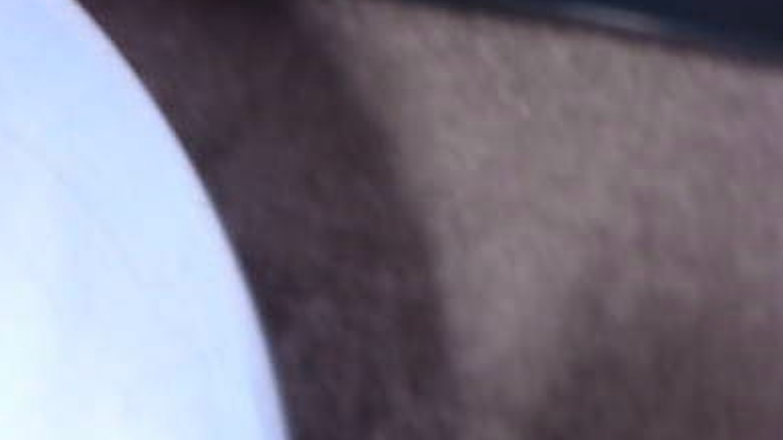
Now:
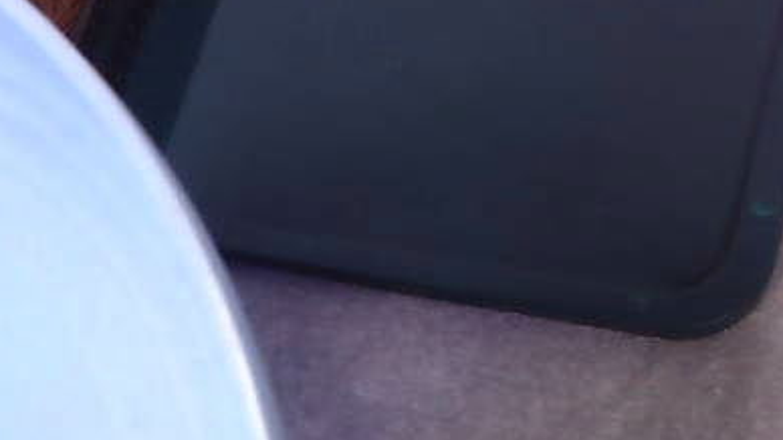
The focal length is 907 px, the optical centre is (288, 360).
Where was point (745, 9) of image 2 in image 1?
out of view
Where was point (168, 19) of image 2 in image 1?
out of view
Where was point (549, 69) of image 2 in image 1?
out of view
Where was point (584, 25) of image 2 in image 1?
out of view
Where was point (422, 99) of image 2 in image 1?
out of view
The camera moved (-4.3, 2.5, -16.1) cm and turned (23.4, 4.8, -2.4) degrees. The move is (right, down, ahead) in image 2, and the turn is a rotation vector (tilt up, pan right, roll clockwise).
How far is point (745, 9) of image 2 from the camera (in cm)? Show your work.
In image 1: out of view, so can't triangulate
Depth by eye ≈ 28.1 cm
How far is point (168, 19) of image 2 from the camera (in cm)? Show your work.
In image 1: out of view, so can't triangulate
Depth by eye ≈ 37.3 cm
